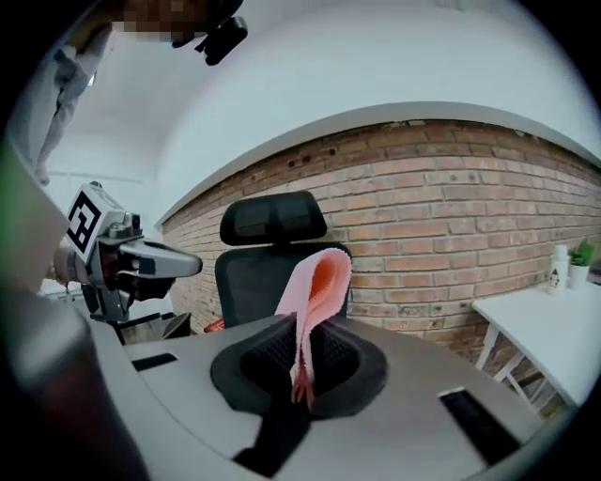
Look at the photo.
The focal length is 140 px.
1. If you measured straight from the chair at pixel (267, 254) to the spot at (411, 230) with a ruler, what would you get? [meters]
approx 0.546 meters
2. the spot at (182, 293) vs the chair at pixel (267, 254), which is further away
The spot at (182, 293), by depth.
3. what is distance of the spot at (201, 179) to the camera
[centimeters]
Close to 74.5 centimeters.
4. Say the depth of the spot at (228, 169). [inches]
Approximately 27.2 inches.
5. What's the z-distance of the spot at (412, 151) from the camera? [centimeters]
Maybe 40.7 centimeters.
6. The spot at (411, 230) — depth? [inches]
I'd say 16.9 inches.
